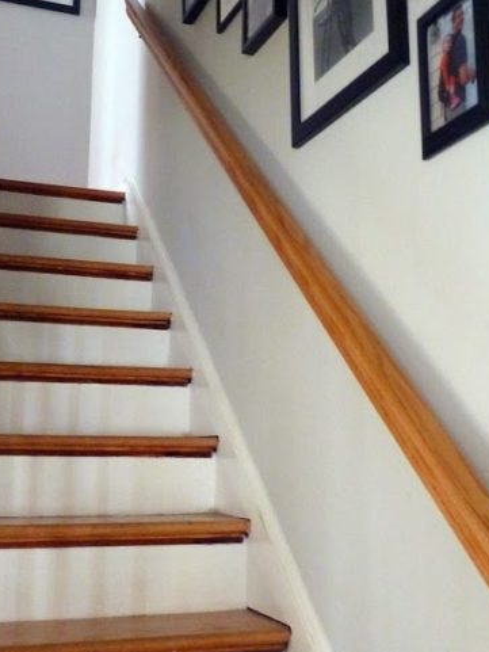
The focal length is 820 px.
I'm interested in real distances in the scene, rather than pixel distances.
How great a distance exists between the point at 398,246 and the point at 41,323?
135 cm

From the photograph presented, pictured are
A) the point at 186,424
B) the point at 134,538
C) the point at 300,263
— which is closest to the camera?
the point at 300,263

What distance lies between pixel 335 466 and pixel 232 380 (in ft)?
2.00

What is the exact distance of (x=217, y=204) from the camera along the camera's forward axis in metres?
2.33

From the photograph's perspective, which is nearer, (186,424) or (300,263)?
(300,263)

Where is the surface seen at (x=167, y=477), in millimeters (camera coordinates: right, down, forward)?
(-196, 382, 2092)

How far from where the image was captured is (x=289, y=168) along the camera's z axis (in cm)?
186

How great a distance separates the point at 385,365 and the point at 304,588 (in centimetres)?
63

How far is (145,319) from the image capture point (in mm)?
2556

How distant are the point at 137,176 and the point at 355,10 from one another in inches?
73.6

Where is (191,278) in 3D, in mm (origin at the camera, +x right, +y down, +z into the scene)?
(-163, -147, 2512)

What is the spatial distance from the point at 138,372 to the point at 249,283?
0.47 meters

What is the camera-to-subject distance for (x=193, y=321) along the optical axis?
8.03 ft

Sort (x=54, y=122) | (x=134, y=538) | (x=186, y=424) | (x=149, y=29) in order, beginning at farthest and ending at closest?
(x=54, y=122) → (x=149, y=29) → (x=186, y=424) → (x=134, y=538)

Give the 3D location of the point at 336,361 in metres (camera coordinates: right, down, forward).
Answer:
(0.18, 0.07, 1.58)

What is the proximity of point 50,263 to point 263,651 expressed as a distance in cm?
146

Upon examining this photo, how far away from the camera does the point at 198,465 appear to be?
6.97ft

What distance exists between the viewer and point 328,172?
167 cm

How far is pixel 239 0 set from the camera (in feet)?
7.17

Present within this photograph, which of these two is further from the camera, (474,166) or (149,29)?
(149,29)

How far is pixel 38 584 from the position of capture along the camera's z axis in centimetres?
175

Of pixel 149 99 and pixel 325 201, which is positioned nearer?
pixel 325 201

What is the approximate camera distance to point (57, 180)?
14.6 feet
